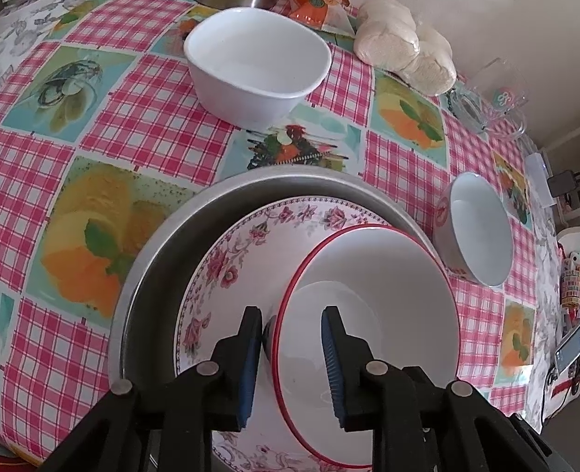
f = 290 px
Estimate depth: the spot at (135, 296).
roughly 113 mm

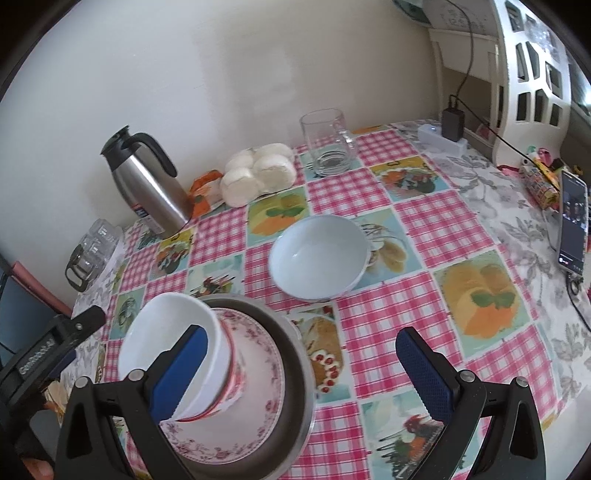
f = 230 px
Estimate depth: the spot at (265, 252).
roughly 349 mm

